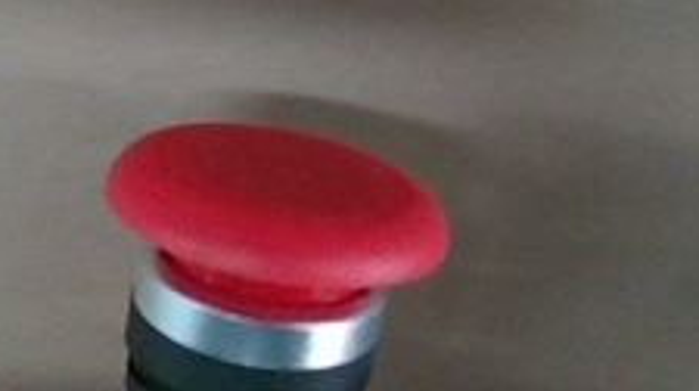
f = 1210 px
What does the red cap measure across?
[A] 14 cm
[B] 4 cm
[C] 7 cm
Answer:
[B]
